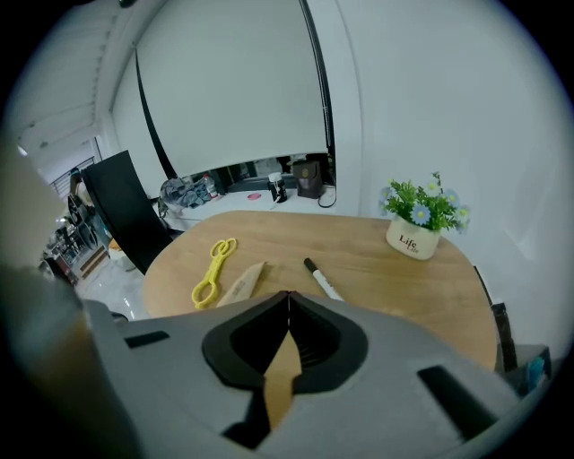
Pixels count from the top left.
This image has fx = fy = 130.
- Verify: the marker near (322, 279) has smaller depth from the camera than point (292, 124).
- Yes.
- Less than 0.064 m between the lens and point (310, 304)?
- No.
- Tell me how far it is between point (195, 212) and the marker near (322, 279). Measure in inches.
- Around 45.1 in.
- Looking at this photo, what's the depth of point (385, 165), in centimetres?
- Around 39.4 cm.
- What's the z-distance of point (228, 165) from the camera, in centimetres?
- Around 85.0 cm.
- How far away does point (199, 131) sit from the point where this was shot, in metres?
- Around 0.775 m.
